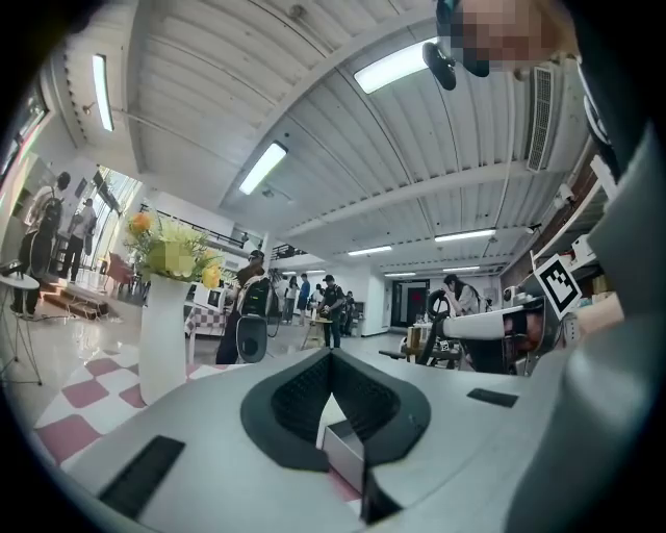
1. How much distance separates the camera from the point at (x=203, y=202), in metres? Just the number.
2.7
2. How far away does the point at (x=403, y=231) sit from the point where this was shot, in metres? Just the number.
3.6
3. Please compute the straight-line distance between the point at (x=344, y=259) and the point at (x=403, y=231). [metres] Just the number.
2.0
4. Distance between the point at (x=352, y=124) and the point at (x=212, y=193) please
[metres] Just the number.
2.9
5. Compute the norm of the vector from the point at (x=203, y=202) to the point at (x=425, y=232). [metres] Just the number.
5.1
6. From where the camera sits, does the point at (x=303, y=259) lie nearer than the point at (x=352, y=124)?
No.
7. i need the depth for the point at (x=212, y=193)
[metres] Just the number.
2.6
